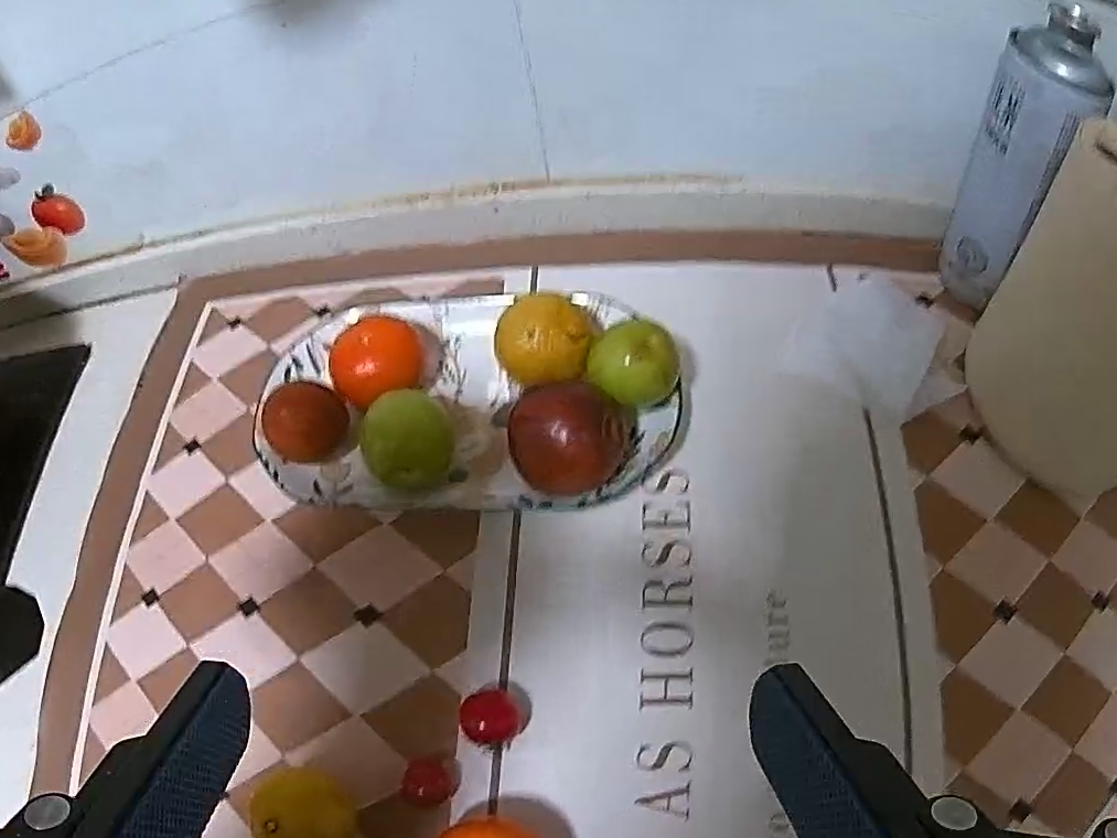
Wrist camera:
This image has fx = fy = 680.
The span of the red apple located at <566, 432> from edge to edge is 6.6 cm.
Relative to the camera, the lemon located at <302, 815> sits at a depth of 30.0 cm.
